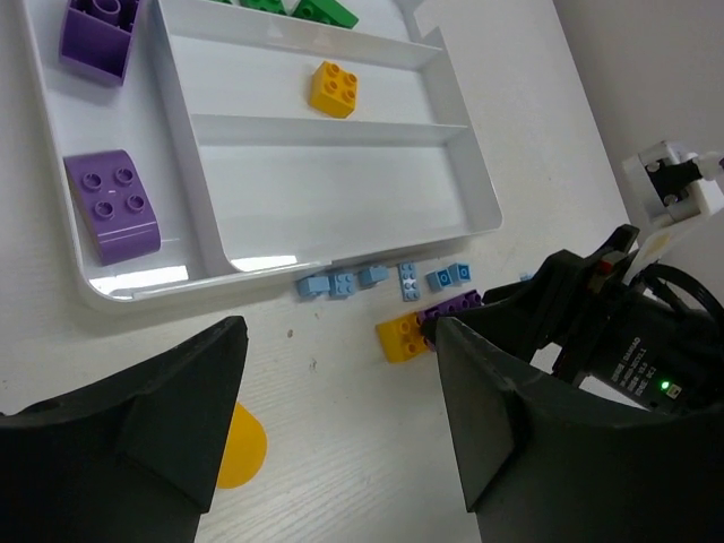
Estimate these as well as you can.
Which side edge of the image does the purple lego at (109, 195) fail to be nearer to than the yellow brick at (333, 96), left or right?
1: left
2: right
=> 2
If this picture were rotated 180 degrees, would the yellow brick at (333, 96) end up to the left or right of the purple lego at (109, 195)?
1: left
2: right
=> 1
